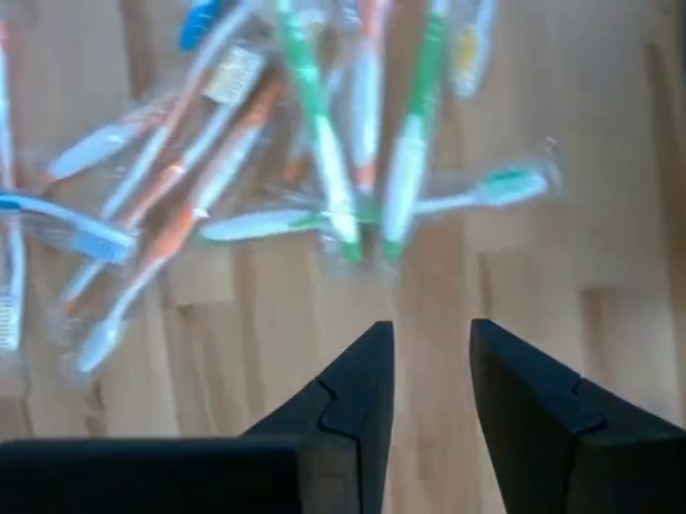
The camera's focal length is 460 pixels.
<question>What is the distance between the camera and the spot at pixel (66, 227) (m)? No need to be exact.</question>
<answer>0.25</answer>
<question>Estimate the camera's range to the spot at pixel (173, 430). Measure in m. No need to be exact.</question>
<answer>0.27</answer>
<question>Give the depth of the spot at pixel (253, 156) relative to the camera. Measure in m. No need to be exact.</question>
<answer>0.25</answer>
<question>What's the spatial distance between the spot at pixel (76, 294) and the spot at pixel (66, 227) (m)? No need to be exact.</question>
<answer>0.04</answer>
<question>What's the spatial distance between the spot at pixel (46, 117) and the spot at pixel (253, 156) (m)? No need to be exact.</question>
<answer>0.13</answer>
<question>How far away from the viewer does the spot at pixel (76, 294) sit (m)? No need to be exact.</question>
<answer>0.27</answer>
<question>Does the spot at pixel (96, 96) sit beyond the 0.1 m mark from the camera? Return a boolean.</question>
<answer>true</answer>
